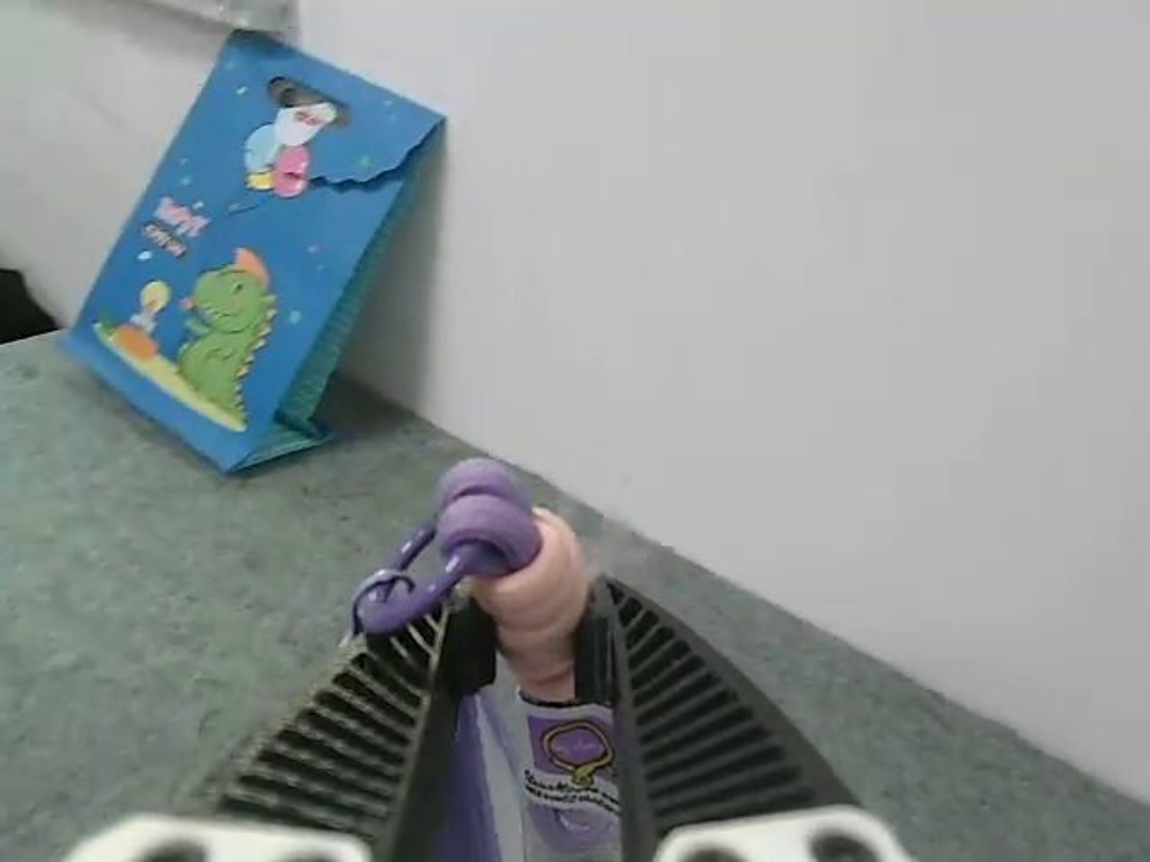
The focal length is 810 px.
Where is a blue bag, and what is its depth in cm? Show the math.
Position in the image: (234, 282)
Opposite edges: (173, 429), (364, 81)
Apparent size = √((364 − 173)² + (429 − 81)²) = 397 px
Physical size ≈ 26.2 cm
Distance from the camera = focal length × physical size ÷ apparent size = 810 × 26.2 ÷ 397 = 53.5 cm
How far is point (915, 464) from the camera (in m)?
0.428
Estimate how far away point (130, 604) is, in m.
0.416
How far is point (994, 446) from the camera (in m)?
0.404
